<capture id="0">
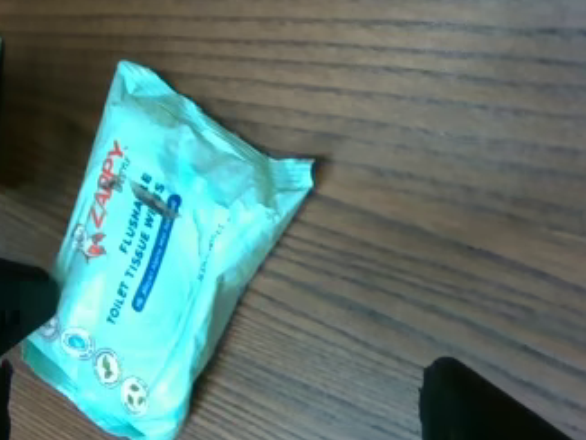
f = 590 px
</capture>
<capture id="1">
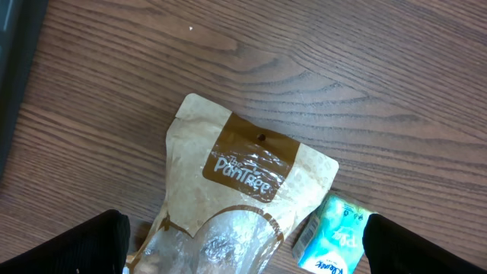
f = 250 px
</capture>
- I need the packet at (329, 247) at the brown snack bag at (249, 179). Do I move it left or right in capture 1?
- left
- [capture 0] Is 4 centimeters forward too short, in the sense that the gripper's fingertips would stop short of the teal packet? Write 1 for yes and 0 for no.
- 1
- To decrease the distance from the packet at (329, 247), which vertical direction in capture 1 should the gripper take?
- down
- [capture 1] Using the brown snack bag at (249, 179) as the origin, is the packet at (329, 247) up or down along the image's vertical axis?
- down
